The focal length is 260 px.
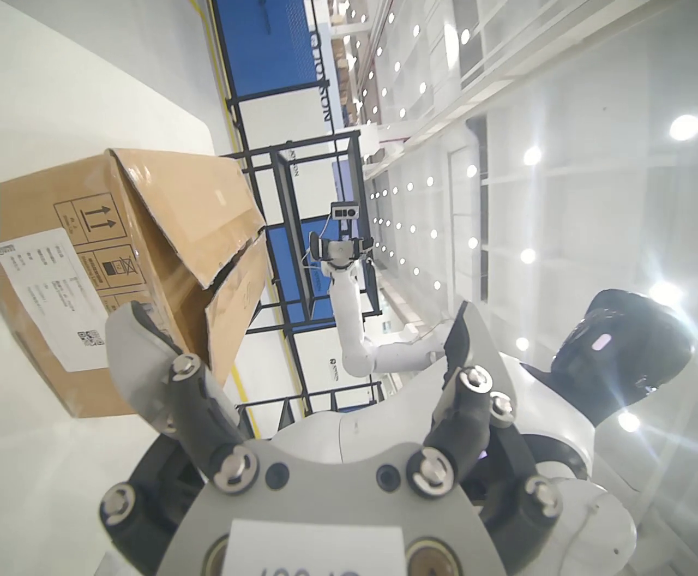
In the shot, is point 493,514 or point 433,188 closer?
point 493,514

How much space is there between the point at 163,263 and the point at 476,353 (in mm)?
231

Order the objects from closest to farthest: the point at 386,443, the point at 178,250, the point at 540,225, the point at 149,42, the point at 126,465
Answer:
the point at 178,250
the point at 126,465
the point at 386,443
the point at 149,42
the point at 540,225

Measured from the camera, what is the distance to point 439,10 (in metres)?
3.82

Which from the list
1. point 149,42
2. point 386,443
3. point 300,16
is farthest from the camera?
point 300,16

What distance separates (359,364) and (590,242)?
532.3cm

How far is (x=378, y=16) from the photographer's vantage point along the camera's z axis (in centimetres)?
421.6

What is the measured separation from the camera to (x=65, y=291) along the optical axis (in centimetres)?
20.2

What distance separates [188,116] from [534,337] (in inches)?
246.51

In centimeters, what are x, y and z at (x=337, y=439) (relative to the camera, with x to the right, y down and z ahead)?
(0.8, 31.4, 55.2)

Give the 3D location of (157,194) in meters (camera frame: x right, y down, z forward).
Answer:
(-0.139, -0.077, 0.200)

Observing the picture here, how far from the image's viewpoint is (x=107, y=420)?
0.30 metres

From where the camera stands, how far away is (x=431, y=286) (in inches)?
288.17

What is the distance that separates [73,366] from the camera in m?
0.23

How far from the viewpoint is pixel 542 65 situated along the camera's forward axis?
3.50m

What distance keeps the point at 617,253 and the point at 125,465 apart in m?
5.68

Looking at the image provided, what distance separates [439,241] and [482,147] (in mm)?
2306

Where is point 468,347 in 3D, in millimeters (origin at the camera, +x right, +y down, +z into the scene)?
(51, 21, 98)

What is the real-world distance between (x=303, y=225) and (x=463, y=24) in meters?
4.24

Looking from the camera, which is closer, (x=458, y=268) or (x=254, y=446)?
(x=254, y=446)

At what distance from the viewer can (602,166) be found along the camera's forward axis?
3479 mm

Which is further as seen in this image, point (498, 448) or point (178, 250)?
point (178, 250)

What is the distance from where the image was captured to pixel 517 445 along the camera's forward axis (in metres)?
0.07
